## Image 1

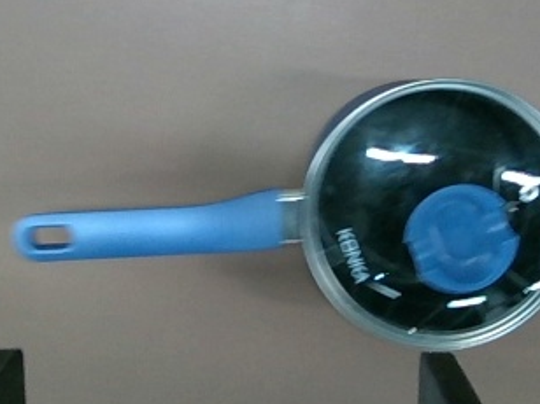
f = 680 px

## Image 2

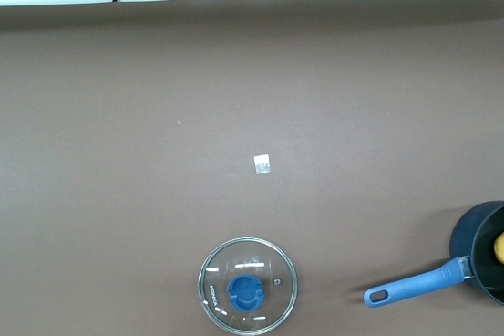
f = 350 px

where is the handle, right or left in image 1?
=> left
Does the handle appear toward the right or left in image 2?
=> right
